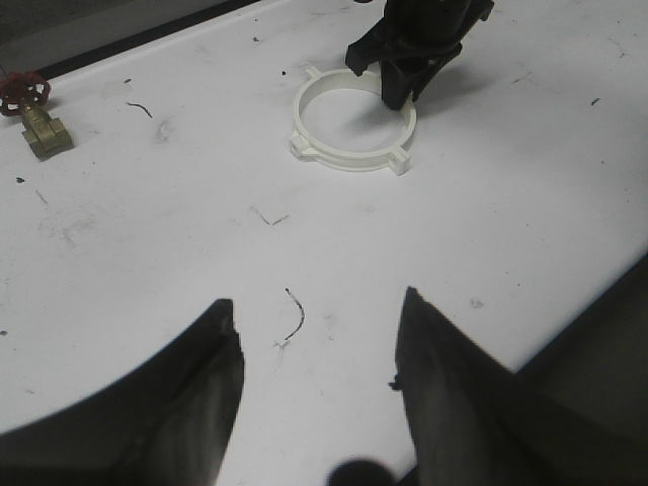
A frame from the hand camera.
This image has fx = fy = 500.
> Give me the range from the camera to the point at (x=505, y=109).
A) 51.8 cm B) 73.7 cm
A
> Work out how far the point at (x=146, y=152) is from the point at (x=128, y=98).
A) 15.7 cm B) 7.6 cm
B
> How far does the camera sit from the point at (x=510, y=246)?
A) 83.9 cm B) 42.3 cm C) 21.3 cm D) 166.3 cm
B
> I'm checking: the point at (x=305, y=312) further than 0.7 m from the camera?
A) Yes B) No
B
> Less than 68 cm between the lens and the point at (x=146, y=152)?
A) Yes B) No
A
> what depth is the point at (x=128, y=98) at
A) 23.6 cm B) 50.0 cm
B
